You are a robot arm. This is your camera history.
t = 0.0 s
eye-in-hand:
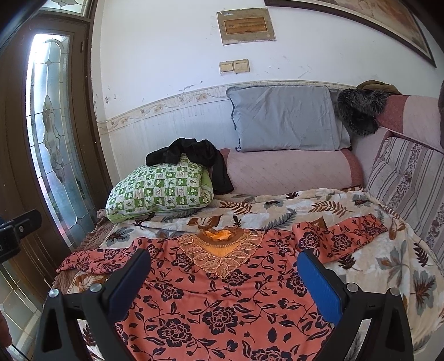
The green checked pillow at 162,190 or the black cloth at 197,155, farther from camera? the black cloth
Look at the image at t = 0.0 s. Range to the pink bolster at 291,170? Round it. 77 cm
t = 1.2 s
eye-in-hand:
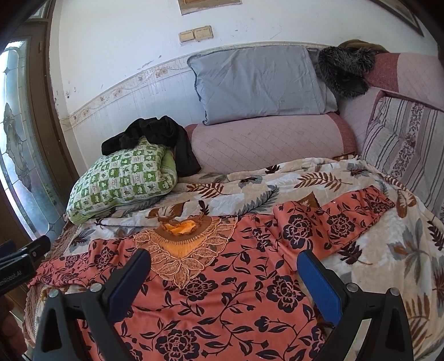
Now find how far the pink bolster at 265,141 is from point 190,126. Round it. 41 cm
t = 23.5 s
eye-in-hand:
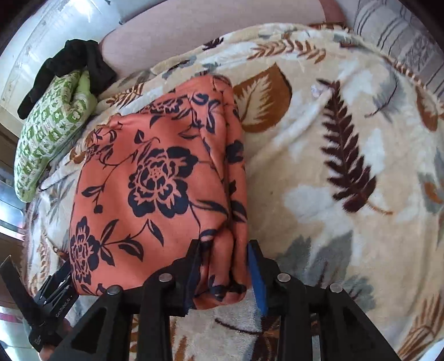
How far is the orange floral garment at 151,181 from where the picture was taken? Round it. 14 cm
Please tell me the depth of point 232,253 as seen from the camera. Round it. 11 cm
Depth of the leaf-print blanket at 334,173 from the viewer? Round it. 16 cm
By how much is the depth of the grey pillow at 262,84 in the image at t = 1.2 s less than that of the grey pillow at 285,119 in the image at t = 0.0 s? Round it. 15 cm
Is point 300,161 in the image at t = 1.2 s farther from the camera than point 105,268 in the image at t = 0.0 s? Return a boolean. true
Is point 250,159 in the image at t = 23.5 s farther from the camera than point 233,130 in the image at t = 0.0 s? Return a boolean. false
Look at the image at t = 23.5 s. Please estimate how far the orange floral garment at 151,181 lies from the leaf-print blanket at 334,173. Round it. 18 cm
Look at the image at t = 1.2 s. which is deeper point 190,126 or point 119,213 point 190,126
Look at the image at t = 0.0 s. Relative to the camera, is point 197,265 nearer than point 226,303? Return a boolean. false
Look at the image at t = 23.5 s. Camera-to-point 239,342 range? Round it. 11 cm
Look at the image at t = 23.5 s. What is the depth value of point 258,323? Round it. 11 cm
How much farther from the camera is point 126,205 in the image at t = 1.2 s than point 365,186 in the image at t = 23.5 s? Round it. 47 cm
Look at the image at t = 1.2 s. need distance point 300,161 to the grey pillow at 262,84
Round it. 37 cm
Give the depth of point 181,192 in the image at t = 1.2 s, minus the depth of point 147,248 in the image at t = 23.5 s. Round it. 54 cm
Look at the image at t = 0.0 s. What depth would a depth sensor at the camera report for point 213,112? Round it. 100 cm
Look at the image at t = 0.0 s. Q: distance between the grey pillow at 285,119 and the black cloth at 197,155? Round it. 49 cm
